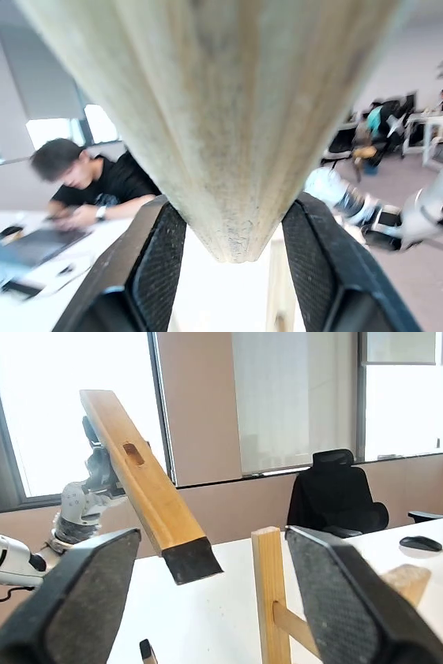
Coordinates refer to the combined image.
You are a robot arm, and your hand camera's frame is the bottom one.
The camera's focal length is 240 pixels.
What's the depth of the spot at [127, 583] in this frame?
0.089 metres

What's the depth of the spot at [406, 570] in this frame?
0.158 metres

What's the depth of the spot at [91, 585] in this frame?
0.067 metres

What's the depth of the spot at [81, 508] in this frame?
0.402 metres

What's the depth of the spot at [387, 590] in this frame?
0.059 metres

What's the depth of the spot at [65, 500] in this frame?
0.406 metres

